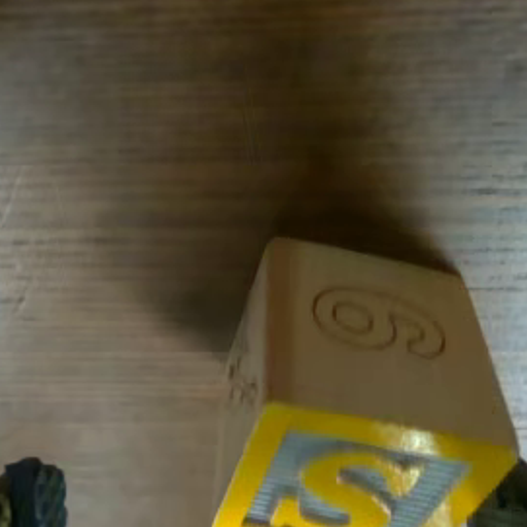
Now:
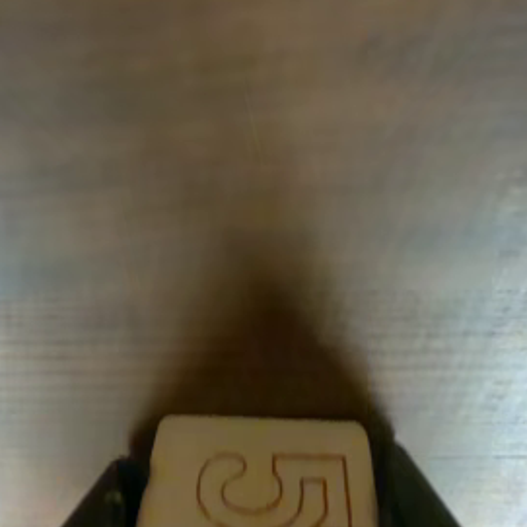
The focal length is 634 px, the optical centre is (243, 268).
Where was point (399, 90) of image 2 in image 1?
out of view
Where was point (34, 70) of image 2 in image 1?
out of view
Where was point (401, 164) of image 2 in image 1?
out of view
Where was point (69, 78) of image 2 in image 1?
out of view
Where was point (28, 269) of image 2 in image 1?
out of view
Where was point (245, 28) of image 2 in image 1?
out of view
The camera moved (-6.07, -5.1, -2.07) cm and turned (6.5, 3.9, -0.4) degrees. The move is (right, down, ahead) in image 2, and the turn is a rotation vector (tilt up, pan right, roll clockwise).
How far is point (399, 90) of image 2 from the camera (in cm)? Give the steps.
In image 1: out of view, so can't triangulate
Estimated depth ≈ 6.9 cm
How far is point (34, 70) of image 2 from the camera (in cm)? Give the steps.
In image 1: out of view, so can't triangulate
Estimated depth ≈ 6.8 cm
